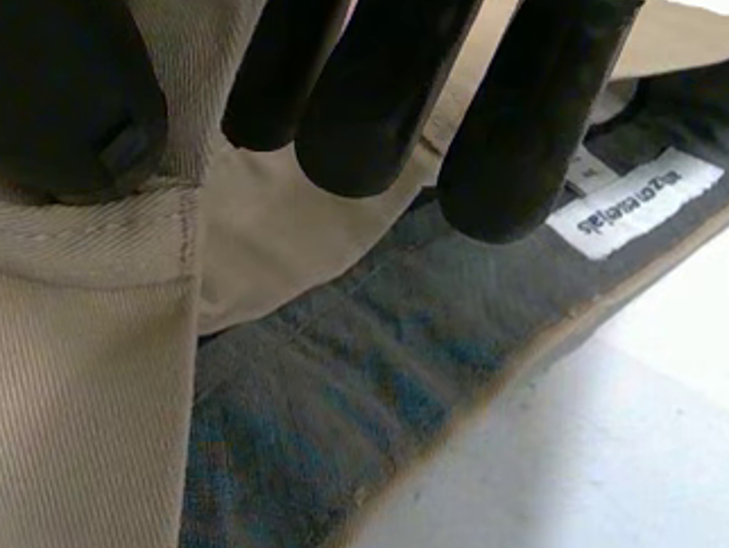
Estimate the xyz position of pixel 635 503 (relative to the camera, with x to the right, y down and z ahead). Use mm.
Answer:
(49, 42, 176)

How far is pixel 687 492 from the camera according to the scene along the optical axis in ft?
0.595

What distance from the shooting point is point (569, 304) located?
21.2 centimetres

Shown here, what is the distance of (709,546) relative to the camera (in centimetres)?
17.4

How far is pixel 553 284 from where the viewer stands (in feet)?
0.709

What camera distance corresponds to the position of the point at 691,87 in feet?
0.953

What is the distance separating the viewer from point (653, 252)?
23.7 cm

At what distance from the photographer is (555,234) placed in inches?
9.15

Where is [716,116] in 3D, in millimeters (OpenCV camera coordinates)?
(107, -49, 290)

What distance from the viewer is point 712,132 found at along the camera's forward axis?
0.287m

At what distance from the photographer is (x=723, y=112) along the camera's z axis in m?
0.291
